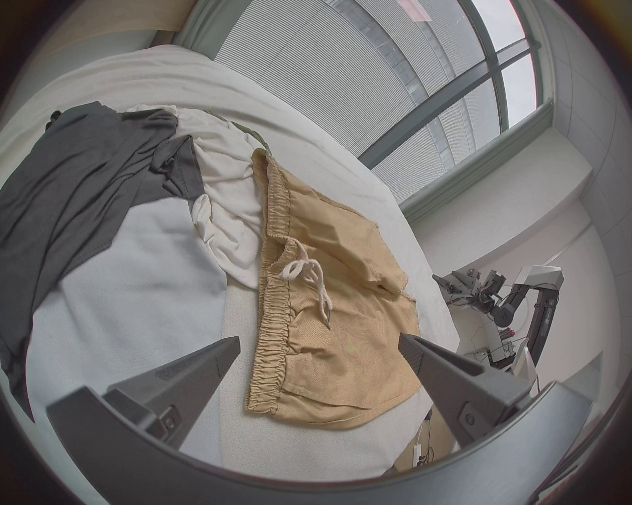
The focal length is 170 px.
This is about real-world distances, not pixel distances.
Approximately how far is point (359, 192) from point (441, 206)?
5.710ft

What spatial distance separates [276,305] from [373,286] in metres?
0.216

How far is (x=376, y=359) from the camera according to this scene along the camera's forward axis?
25.1cm

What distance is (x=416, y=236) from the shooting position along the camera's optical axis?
76.16 inches

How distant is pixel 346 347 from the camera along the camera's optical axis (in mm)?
228

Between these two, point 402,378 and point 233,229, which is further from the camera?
point 402,378

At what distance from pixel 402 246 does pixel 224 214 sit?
2.358 ft

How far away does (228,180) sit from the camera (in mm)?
179

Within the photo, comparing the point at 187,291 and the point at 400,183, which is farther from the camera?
the point at 400,183

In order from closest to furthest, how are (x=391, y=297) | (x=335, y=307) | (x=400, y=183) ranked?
(x=335, y=307) → (x=391, y=297) → (x=400, y=183)

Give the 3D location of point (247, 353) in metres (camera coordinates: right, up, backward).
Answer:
(-0.065, -0.096, -0.141)

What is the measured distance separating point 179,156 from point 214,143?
46 millimetres

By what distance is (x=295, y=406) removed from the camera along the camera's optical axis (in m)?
0.125

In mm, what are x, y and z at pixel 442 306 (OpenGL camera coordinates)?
(729, -314, -819)

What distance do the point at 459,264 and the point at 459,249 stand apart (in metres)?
0.171

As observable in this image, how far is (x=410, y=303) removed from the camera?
17.51 inches

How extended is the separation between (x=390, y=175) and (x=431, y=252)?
1045mm

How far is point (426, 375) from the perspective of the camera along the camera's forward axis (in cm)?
6.1

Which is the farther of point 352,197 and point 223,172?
point 352,197

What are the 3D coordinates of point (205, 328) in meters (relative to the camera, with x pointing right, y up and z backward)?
(-0.095, -0.066, -0.123)

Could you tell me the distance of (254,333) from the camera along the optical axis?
0.156 meters

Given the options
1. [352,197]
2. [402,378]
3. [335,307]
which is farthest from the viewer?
[352,197]

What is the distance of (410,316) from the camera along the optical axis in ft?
1.335
